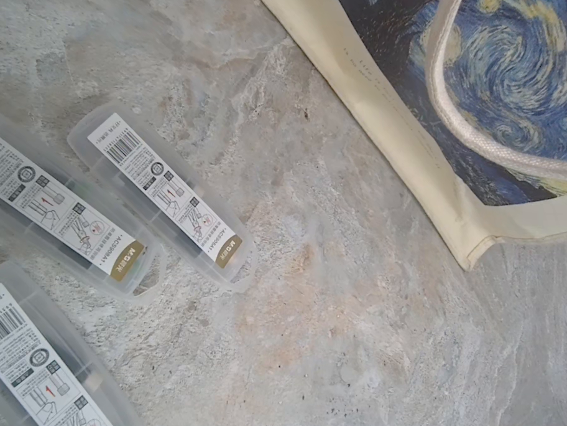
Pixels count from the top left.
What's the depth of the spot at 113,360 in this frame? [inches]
approximately 9.4 inches
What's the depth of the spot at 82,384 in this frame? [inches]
approximately 8.5 inches
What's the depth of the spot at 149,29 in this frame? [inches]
approximately 11.7 inches
